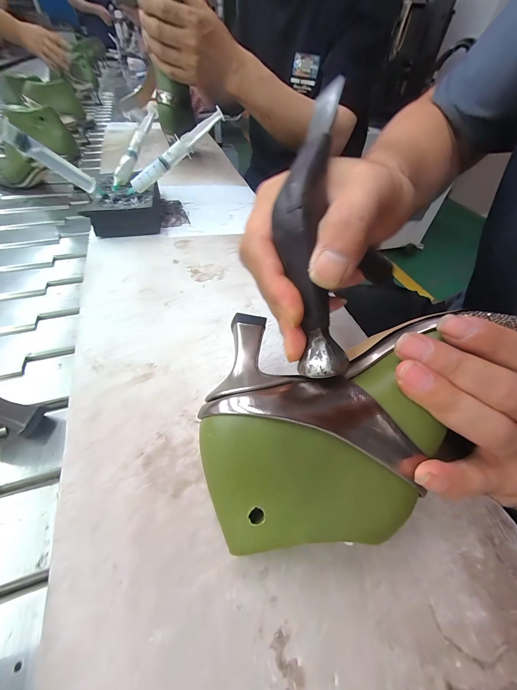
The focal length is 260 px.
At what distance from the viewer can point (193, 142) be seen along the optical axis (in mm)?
320

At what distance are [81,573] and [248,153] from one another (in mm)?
1596

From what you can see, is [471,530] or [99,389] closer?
[471,530]

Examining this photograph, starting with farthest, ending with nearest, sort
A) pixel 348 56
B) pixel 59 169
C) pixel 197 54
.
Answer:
pixel 348 56 → pixel 197 54 → pixel 59 169

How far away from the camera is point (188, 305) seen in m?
0.258

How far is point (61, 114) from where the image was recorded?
678mm

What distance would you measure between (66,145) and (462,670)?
2.485 feet

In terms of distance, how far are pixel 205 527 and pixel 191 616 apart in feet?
0.112

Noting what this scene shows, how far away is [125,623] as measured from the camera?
11.8 centimetres

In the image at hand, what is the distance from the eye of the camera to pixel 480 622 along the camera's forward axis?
125 millimetres

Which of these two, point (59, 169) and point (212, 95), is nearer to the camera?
point (59, 169)

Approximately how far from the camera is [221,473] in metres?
0.131

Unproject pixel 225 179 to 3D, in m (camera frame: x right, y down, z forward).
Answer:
(-0.062, -0.310, 0.490)

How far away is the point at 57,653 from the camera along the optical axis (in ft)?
0.368

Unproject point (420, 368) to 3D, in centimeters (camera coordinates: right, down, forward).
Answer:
(8.1, 1.2, 13.1)

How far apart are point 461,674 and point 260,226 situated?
227mm

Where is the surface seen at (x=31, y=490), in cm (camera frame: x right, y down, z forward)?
(-17.0, 10.9, 19.7)

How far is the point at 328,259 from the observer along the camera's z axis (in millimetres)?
124

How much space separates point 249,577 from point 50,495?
163 mm

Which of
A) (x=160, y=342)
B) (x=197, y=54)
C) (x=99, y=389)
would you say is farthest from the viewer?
(x=197, y=54)

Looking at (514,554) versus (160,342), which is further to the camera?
(160,342)

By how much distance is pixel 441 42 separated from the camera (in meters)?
1.050

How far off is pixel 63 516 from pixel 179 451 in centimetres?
6.7
